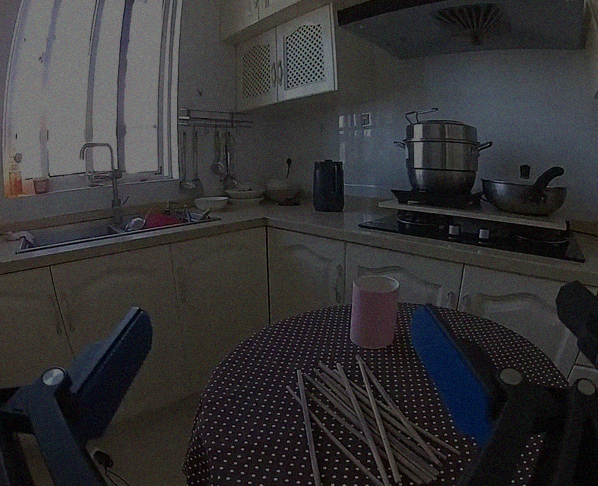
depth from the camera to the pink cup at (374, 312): 20.1 inches.
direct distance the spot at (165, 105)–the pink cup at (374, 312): 62.9 inches.
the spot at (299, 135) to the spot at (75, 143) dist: 51.8 inches.
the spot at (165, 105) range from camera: 60.1 inches.
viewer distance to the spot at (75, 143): 48.7 inches.
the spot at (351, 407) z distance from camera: 15.0 inches.
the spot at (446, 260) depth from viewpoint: 32.0 inches.
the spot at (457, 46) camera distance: 41.4 inches.
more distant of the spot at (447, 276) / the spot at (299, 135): The spot at (299, 135).
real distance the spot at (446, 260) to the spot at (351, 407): 22.6 inches.
